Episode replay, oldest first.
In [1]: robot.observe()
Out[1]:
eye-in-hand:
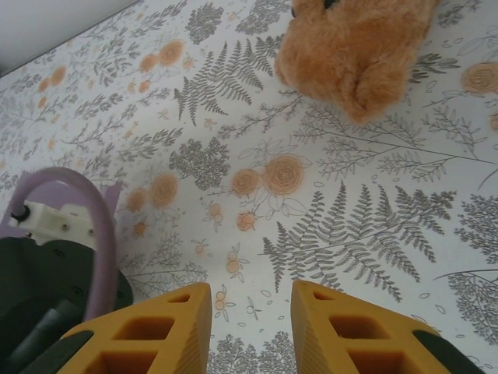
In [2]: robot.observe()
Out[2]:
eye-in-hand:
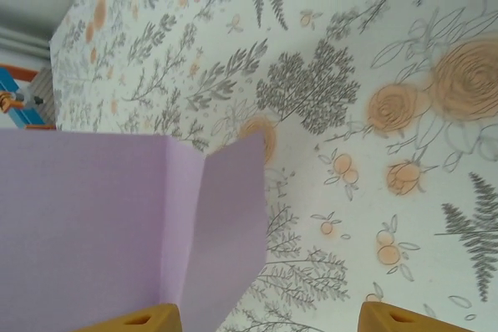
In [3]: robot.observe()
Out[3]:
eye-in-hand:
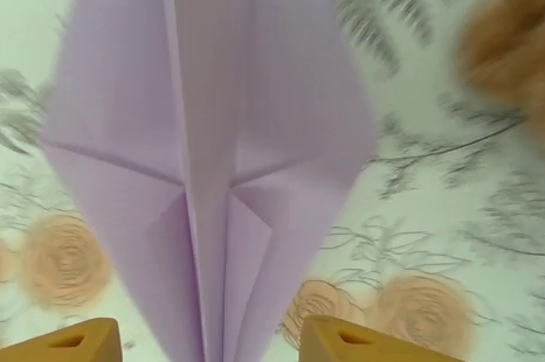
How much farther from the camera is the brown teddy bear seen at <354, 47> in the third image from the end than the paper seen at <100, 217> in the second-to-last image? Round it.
6 cm

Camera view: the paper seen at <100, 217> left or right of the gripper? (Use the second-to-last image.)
Left

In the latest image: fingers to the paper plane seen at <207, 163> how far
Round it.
10 cm

